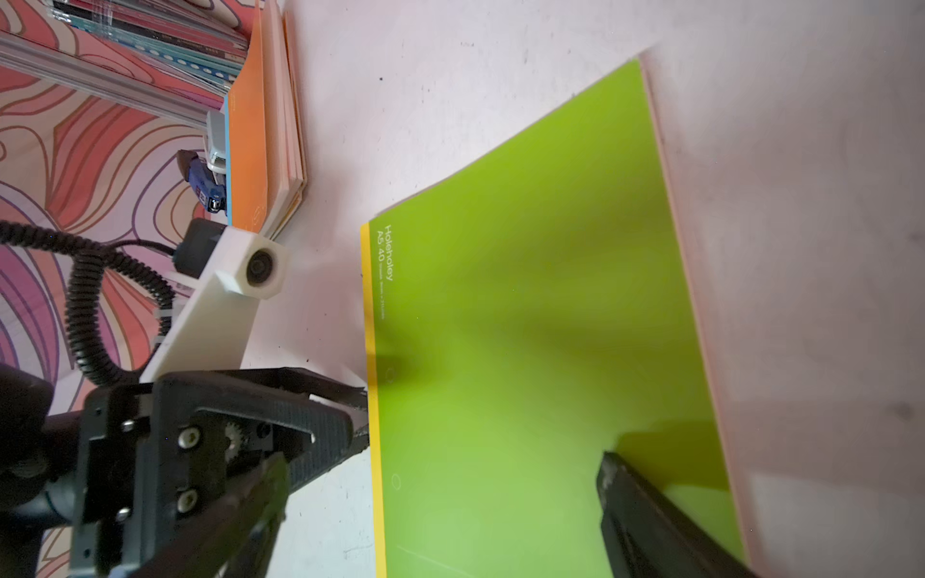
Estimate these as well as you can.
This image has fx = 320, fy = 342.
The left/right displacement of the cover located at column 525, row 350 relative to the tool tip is 2.8 centimetres right.
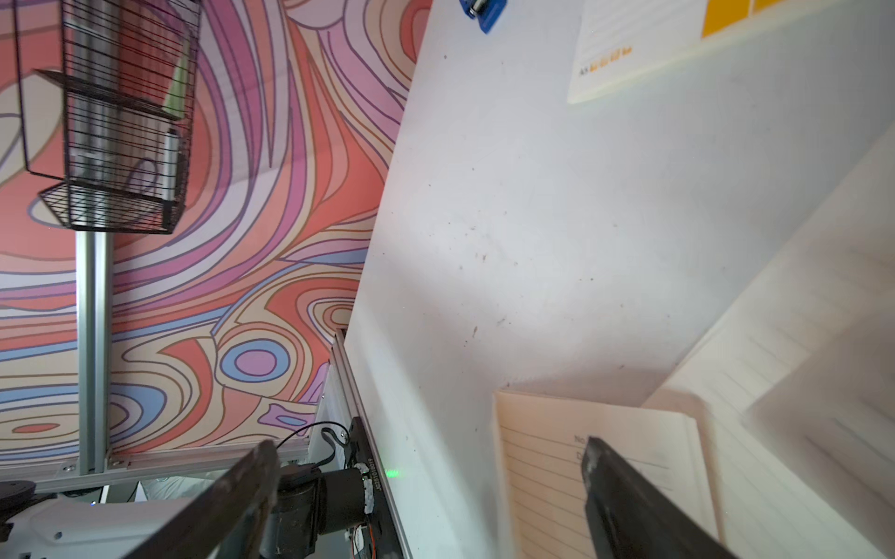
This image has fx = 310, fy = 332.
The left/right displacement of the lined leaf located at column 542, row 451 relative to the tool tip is 7.3 centimetres right.
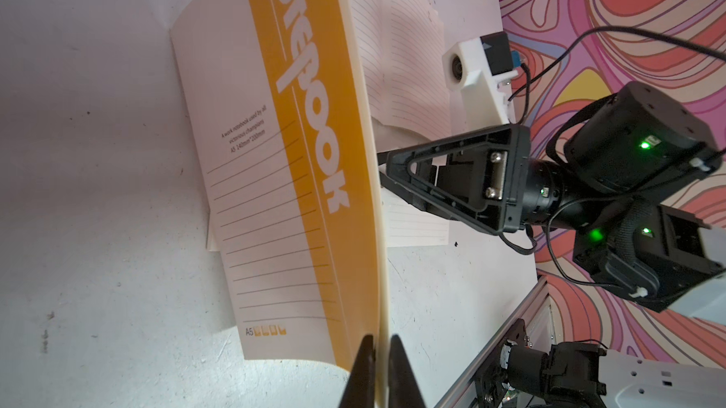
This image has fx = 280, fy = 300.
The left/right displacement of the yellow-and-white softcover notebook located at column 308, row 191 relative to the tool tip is 2.9 centimetres left.
